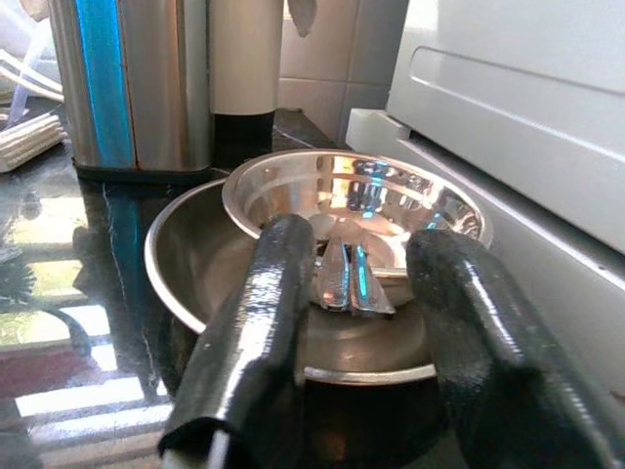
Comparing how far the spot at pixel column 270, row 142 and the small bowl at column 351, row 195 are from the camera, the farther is the spot at pixel column 270, row 142.
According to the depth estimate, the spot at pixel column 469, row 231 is 208 mm from the camera.
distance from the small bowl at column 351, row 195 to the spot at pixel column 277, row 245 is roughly 181 mm
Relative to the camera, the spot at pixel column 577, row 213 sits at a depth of 249 mm.
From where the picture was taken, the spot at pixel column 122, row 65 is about 280 mm away.
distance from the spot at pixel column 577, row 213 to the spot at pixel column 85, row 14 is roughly 355 mm
